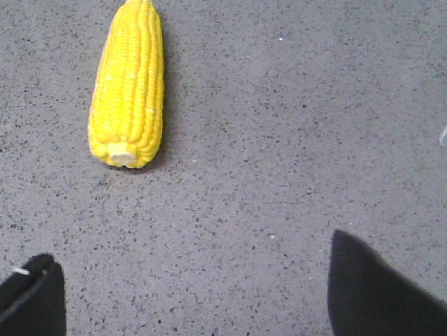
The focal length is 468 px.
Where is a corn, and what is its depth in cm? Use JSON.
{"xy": [127, 81], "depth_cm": 33.0}
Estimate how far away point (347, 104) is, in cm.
37.6
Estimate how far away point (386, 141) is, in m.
0.35
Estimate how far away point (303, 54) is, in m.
0.41
